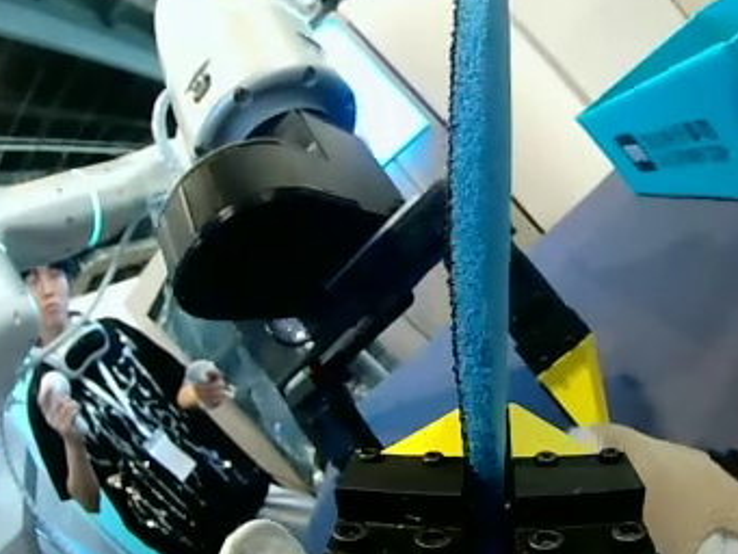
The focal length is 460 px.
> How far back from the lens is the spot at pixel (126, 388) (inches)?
Around 44in.
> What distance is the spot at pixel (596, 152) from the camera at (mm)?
Around 1851mm.
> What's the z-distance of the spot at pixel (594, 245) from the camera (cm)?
Around 55cm.
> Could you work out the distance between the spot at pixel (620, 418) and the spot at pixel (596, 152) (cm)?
Around 193cm.
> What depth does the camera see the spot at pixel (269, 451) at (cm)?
Around 253cm.
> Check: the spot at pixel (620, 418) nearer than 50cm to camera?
Yes.
